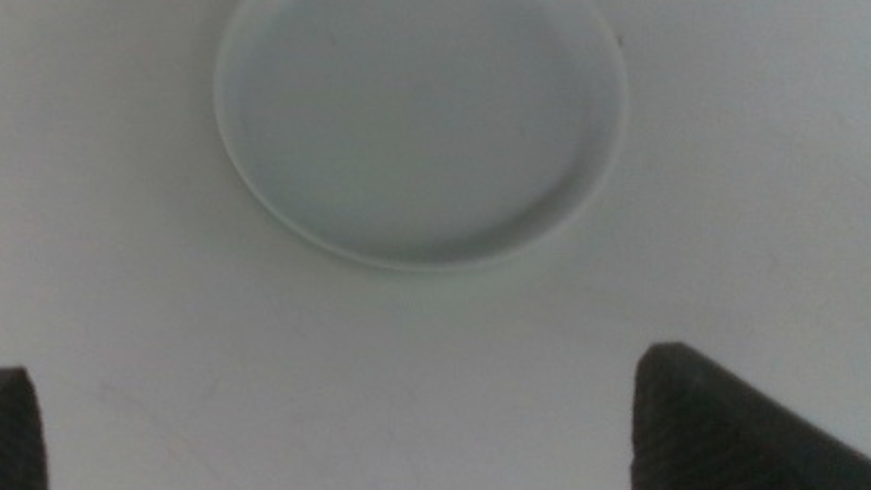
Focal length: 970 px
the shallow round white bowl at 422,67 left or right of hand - Right
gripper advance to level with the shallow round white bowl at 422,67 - 377 millimetres
